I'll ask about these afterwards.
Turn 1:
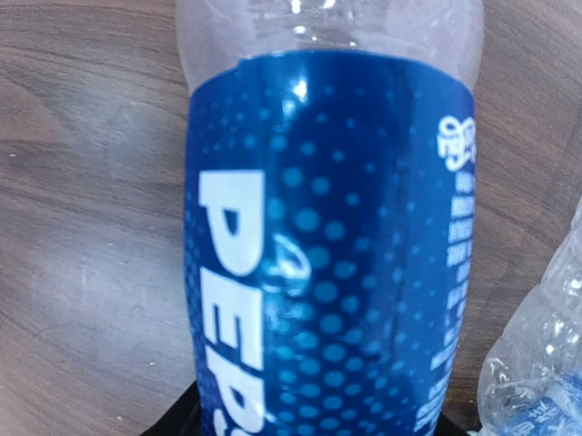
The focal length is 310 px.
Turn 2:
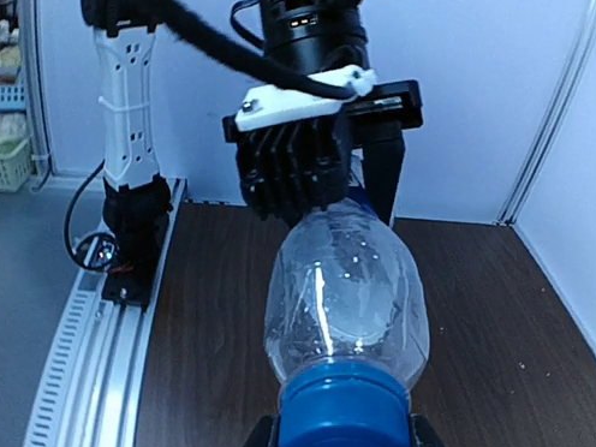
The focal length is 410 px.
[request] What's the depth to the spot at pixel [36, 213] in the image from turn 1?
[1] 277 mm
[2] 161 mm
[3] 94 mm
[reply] 3
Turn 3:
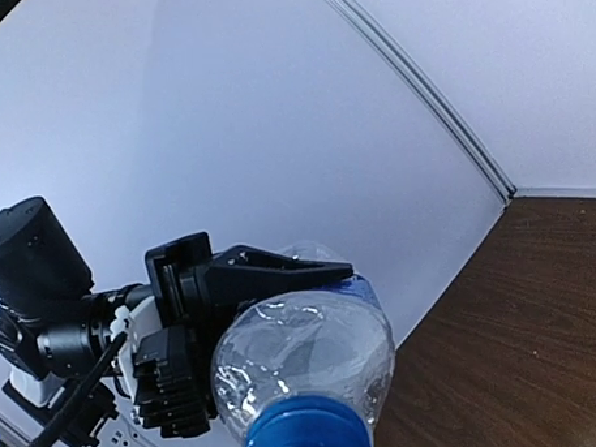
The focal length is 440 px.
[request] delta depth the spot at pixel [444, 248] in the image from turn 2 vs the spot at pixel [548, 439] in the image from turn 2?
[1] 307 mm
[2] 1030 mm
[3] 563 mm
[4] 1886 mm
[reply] 1
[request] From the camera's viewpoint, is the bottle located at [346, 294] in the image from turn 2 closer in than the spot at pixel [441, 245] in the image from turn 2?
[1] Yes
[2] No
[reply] 1
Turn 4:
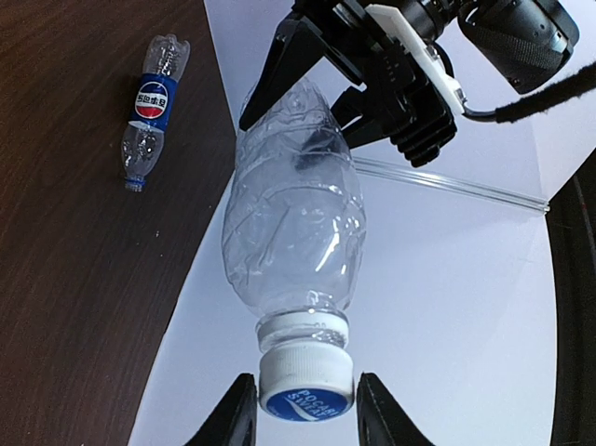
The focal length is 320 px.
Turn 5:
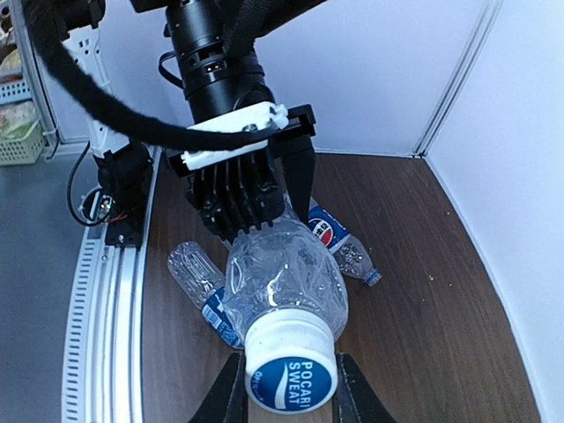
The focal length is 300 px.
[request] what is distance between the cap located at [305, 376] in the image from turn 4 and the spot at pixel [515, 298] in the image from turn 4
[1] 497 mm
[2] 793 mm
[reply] 2
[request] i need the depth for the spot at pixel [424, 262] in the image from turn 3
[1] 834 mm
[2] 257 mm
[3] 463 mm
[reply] 1
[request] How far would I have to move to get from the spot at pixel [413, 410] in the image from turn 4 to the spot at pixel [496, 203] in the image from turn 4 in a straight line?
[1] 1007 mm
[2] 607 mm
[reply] 2
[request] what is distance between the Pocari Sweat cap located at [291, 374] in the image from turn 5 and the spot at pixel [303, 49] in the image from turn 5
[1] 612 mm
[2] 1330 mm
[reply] 1
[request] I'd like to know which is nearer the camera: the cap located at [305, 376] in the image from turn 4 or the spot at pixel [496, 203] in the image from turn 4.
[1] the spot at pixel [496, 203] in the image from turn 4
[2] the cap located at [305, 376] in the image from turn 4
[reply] 2
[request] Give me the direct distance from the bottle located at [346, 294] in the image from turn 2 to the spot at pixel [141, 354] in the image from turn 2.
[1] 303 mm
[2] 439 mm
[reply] 2
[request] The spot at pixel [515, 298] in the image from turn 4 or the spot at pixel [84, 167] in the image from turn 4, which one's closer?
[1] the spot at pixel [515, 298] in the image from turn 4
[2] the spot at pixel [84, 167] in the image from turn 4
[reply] 2
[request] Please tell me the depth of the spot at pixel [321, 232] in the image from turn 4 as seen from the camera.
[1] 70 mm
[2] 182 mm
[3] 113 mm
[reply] 3
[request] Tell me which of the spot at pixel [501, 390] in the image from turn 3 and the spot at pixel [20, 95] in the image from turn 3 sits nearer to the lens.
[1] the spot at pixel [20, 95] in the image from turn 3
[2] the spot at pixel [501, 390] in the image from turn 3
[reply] 2
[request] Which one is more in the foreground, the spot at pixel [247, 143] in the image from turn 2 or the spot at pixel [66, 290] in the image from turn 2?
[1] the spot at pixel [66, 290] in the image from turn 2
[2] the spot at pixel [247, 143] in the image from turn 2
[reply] 2
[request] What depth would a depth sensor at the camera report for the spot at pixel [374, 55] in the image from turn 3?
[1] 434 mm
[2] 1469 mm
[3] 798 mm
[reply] 3
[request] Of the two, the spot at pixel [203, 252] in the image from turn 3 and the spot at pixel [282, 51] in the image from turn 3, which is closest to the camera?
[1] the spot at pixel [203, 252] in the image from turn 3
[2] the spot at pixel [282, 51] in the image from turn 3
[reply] 1
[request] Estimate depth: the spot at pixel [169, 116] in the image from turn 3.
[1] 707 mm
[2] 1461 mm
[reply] 1
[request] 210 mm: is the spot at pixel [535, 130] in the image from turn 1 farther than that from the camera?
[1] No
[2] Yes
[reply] 1
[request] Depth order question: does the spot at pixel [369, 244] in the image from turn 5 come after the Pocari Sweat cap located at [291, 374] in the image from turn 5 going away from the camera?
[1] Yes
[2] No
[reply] 1
